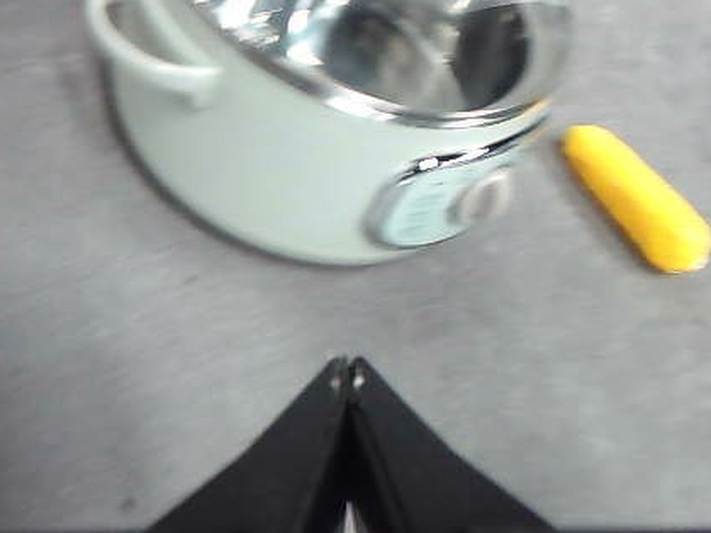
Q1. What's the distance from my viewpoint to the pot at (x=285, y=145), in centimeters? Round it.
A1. Maybe 36cm.

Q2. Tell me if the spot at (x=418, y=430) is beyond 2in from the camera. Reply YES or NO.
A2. YES

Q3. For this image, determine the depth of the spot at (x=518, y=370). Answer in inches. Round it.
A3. Roughly 18in.

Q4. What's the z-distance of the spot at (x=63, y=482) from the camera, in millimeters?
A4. I'd estimate 347mm.

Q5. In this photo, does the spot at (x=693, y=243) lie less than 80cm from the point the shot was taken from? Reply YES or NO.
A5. YES

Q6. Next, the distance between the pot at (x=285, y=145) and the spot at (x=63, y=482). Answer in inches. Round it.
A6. Estimated: 7in.

